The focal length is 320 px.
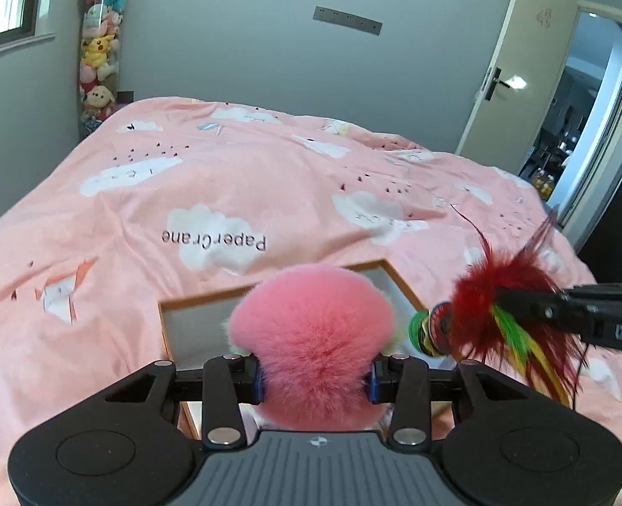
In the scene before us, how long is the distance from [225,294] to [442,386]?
0.27m

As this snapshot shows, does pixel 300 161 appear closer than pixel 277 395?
No

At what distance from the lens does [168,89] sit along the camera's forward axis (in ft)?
5.44

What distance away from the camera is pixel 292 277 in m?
0.14

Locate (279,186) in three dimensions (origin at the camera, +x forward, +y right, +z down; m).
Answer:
(0.574, -0.059, -0.122)

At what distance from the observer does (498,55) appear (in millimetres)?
1499

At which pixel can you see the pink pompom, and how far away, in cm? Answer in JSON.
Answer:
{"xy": [314, 345], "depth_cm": 11.7}

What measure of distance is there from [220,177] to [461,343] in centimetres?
47.6

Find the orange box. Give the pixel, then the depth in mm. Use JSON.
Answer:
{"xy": [395, 277], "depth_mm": 411}

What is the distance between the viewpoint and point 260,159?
1.975ft

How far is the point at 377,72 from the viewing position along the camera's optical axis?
175.3 cm

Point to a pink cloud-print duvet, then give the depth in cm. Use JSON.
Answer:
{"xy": [232, 188], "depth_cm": 53.4}

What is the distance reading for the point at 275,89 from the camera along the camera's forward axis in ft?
5.82

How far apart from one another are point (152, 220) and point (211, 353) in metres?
0.24

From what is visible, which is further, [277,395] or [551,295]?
[551,295]

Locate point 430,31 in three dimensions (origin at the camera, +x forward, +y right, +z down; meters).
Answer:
(1.546, 0.747, -1.427)

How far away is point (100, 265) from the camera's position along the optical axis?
0.38 meters

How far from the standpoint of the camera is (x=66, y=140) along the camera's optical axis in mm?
1414

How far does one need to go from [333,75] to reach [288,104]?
1.102 ft

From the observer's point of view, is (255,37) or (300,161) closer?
(300,161)
